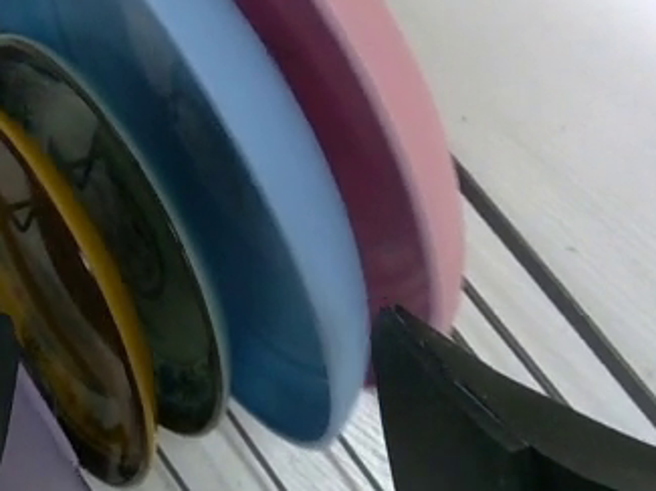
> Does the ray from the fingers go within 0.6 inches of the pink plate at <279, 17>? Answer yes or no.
No.
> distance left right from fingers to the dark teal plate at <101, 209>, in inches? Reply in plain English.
Maybe 1.0 inches left.
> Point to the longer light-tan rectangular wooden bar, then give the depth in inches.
I can't see the longer light-tan rectangular wooden bar here.
